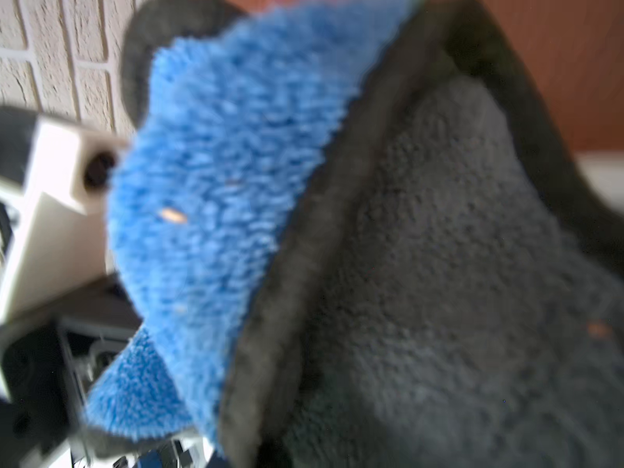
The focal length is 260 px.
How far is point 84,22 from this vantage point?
355 millimetres

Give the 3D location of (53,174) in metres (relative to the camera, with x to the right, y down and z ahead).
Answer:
(-0.103, -0.022, 0.091)

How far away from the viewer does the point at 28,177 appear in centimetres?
9.3

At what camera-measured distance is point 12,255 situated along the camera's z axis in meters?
0.10

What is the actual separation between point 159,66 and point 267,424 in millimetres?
78

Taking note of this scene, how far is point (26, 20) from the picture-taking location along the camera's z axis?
31.2 centimetres

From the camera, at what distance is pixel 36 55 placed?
0.33m

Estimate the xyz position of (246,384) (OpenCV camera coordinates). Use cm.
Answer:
(-1.4, 2.9, 5.4)

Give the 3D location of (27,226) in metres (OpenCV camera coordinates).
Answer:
(-0.119, -0.003, 0.094)

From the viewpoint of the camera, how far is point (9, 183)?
101 mm

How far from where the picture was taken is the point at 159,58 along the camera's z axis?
2.14 inches

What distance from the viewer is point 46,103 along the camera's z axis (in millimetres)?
358

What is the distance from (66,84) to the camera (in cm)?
36.6
